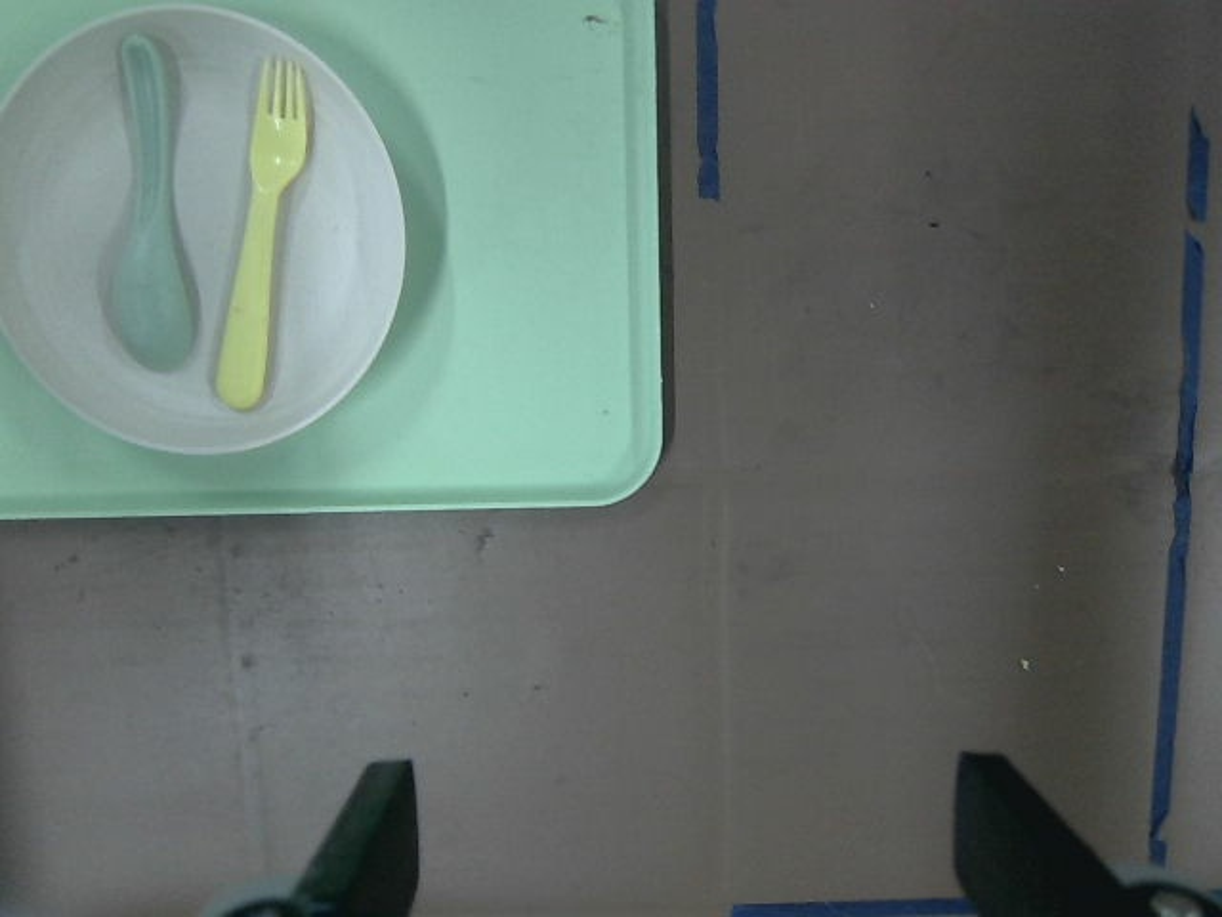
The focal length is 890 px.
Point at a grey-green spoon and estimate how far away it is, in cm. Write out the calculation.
Location: (149, 291)
Edge pixels: (122, 40), (158, 369)
Size in the image = sqrt((158 - 122)^2 + (369 - 40)^2) = 331 px
Real size: about 14.9 cm
Depth = focal length * real size / size in the image = 890 * 14.9 / 331 = 40.1 cm
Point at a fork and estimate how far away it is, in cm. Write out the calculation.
Location: (281, 109)
Edge pixels: (240, 410), (291, 64)
Size in the image = sqrt((291 - 240)^2 + (410 - 64)^2) = 350 px
Real size: about 16.3 cm
Depth = focal length * real size / size in the image = 890 * 16.3 / 350 = 41.4 cm
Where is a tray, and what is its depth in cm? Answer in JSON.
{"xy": [510, 392], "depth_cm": 44.0}
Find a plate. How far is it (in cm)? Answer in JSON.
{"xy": [65, 144], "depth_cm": 41.5}
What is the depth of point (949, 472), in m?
0.449
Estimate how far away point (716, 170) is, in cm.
42.7
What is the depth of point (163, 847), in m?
0.470
